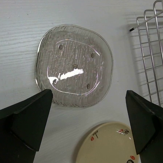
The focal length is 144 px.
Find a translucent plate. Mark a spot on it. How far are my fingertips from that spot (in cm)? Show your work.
Where the fingertips would meet: at (87, 93), depth ≈ 14.9 cm
Translucent plate: at (74, 57), depth ≈ 27.1 cm
Ahead = object depth - fingertip depth = 27.1 - 14.9 = 12.2 cm
Right of the fingertips ≈ -3.0 cm
Down from the fingertips ≈ -5.3 cm
Straight-line distance = √(ahead² + right² + down²) = √(12.2² + (-3.0)² + (-5.3)²) = 13.6 cm
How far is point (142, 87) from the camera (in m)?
0.35
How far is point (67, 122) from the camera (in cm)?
26.3
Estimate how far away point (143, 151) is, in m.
0.10
